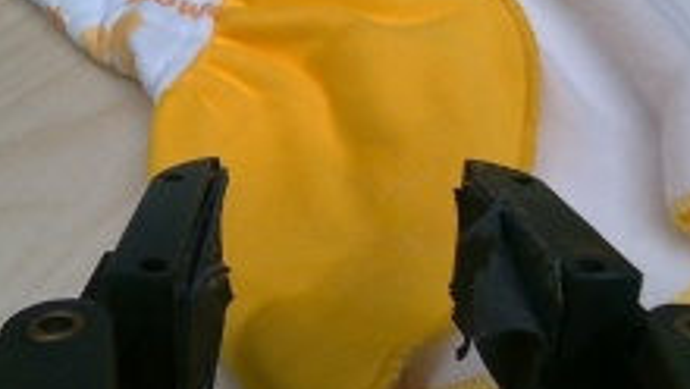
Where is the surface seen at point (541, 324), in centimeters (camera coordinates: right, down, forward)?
(2.2, 1.5, 7.9)

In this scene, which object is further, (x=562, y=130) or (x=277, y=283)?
(x=562, y=130)

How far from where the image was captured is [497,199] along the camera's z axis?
94 mm

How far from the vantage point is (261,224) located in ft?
0.453

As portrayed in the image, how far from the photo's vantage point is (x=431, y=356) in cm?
13.0

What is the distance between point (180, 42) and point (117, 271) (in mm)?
105

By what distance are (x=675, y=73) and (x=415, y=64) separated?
65mm

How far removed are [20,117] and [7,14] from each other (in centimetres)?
3.7

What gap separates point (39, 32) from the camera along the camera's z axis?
0.172 m

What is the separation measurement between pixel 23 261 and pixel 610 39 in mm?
149

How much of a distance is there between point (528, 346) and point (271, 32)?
0.366 ft

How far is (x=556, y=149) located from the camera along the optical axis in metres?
0.158

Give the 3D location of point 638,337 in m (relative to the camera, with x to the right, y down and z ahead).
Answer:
(0.030, 0.015, 0.073)

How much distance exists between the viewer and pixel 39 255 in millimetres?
140

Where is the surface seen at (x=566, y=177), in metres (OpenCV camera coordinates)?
(0.048, -0.004, 0.154)

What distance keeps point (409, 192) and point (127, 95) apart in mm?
75

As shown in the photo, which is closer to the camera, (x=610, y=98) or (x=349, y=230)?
(x=349, y=230)

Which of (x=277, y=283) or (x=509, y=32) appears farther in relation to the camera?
(x=509, y=32)

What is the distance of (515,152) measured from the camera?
0.150 metres

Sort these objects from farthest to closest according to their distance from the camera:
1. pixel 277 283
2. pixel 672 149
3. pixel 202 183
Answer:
pixel 672 149, pixel 277 283, pixel 202 183

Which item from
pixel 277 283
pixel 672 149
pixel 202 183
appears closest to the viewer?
pixel 202 183

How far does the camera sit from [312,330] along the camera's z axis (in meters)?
0.127

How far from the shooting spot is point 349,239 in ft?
0.452
